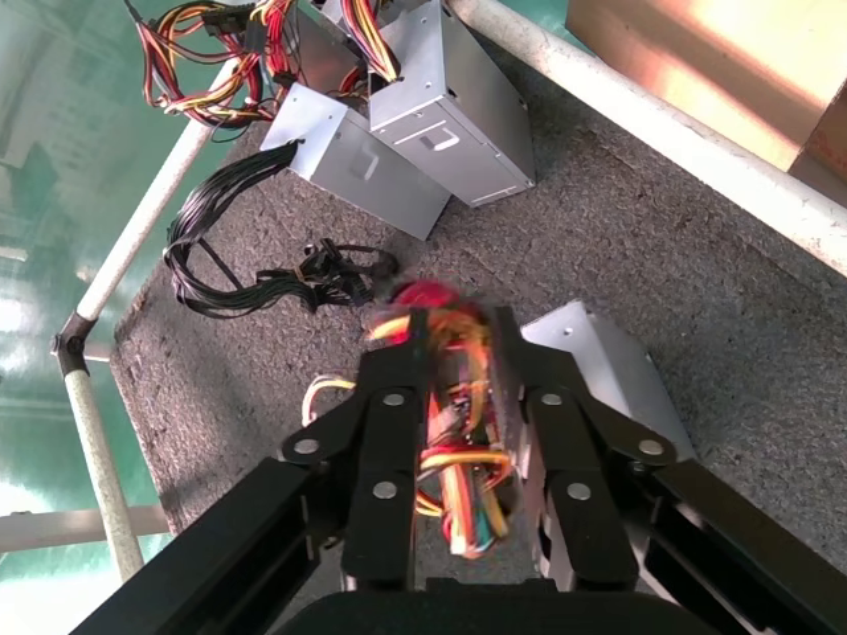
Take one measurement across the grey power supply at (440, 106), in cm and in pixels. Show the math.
Physical span ≈ 16.8 cm
Endpoints: (381, 32), (510, 193)
Span in pixels = √((510 − 381)² + (193 − 32)²) = 206 px
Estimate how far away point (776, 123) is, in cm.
36.4
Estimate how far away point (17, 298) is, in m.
3.48
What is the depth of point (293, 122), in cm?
47.6
